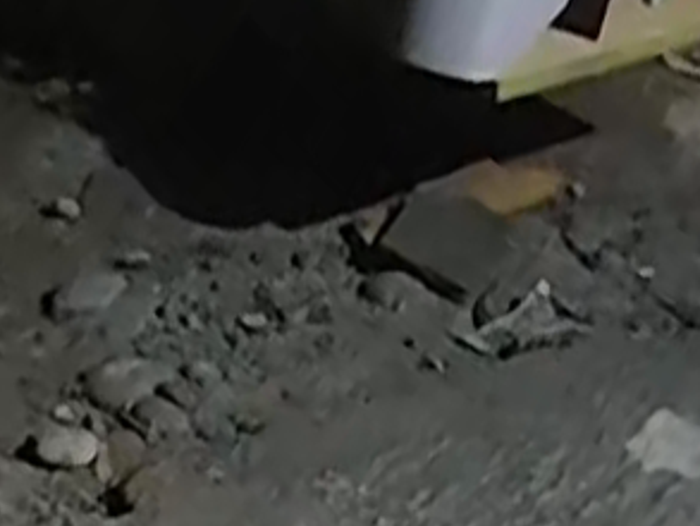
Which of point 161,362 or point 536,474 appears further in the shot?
point 161,362

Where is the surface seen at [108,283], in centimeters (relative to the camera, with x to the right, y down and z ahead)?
(-19.5, 1.7, 123.2)

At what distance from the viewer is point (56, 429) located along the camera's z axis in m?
1.056

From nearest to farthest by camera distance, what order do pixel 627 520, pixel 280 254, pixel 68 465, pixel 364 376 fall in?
pixel 627 520 < pixel 68 465 < pixel 364 376 < pixel 280 254

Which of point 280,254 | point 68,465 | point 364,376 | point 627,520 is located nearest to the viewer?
point 627,520

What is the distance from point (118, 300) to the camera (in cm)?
120.9

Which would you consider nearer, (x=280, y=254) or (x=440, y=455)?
(x=440, y=455)

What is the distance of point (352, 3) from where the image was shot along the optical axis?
4.595 feet

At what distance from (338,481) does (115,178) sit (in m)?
0.544

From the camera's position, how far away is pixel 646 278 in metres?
1.253

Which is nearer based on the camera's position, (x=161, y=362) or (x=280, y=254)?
(x=161, y=362)

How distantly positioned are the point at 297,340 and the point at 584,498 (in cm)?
32.7

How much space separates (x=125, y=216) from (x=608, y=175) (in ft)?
1.529

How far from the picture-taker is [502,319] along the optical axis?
1.206 meters

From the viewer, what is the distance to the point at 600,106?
1.518m

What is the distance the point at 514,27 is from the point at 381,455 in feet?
1.361

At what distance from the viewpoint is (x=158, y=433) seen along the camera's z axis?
105.7 cm

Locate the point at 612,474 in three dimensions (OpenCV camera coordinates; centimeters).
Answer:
(17.0, 13.7, 94.7)

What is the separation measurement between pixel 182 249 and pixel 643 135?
1.637 ft

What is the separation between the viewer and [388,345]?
1.170m

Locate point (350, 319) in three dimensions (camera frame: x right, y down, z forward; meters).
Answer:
(0.000, 0.045, 1.203)

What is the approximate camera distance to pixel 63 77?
5.064 feet

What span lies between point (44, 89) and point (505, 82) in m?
0.513
